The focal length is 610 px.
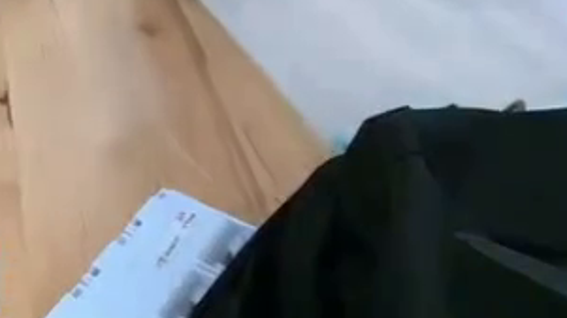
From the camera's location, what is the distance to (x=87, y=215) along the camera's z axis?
29.8 cm

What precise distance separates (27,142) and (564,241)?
274mm

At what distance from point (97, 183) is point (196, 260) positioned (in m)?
0.09

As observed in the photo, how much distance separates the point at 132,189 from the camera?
1.032 feet

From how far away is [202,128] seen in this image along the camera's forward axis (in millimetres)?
355

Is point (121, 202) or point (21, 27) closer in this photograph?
point (121, 202)

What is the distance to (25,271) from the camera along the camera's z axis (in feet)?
0.88

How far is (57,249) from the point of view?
0.923ft

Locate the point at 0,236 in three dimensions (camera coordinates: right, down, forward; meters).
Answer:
(-0.139, 0.038, 0.281)

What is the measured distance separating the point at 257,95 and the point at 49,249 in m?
0.16

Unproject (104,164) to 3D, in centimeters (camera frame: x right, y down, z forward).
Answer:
(-9.9, 0.3, 32.5)

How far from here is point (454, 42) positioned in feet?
1.48

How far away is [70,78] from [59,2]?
3.70 inches

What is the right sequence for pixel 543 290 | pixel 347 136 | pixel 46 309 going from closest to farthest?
pixel 543 290
pixel 46 309
pixel 347 136

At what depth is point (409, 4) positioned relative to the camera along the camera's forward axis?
1.583ft

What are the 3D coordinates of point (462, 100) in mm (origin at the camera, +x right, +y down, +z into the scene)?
(107, -36, 404)

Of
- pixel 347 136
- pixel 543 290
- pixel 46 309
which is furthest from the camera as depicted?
pixel 347 136

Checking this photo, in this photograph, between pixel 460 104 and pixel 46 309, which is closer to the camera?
pixel 46 309

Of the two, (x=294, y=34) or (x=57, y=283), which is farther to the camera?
(x=294, y=34)

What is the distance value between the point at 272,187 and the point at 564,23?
0.917 feet

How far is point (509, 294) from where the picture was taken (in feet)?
0.32

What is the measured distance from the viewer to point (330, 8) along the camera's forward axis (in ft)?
1.53

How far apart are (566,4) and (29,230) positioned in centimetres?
42.6
